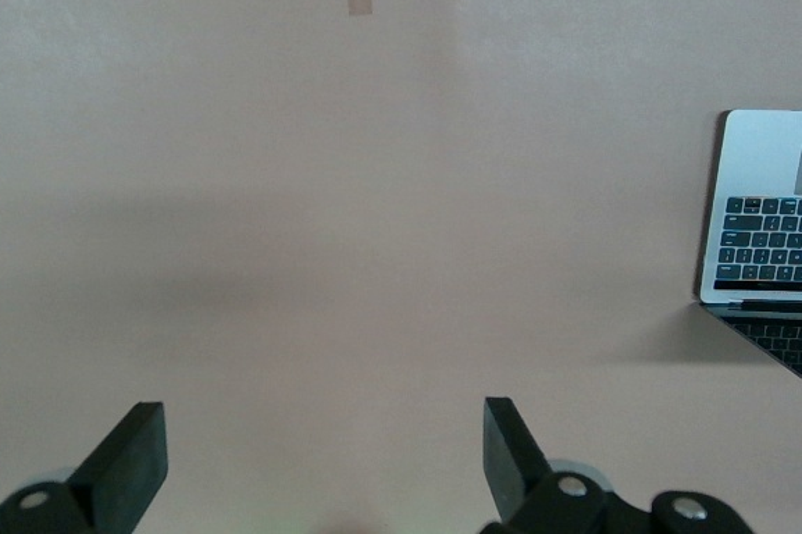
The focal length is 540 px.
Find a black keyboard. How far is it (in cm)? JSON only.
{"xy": [760, 252], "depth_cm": 57.4}
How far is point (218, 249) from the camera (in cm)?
58.2
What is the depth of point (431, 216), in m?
0.574
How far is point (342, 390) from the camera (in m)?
0.612
